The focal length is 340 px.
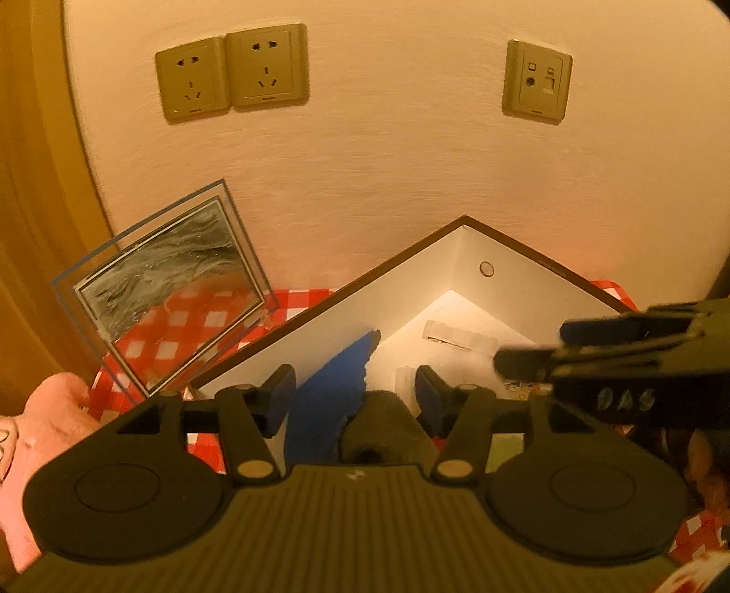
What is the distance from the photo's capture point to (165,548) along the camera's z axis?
3.4 centimetres

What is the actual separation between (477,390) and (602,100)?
426 millimetres

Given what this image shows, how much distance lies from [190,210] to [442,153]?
28.2 centimetres

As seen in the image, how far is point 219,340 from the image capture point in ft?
1.22

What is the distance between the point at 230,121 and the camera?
1.056ft

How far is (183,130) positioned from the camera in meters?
0.32

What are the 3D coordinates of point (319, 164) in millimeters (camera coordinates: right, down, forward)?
(-44, -142, 363)

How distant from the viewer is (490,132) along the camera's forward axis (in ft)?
1.11

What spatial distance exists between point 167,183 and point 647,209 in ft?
2.30

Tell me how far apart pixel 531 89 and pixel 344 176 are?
0.791ft

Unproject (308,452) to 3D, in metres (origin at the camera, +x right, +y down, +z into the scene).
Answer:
(-0.042, 0.135, 0.263)

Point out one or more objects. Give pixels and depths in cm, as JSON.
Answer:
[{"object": "open white box", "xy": [365, 309], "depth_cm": 32.6}, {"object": "blue cloth", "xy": [328, 401], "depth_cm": 29.2}]

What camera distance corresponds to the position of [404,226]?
41.7cm

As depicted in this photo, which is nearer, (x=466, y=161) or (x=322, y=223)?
(x=466, y=161)

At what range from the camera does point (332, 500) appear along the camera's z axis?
2.02 inches

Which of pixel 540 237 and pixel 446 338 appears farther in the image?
pixel 540 237

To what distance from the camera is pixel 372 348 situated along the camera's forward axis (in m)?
0.36

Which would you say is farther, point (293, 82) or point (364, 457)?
point (293, 82)
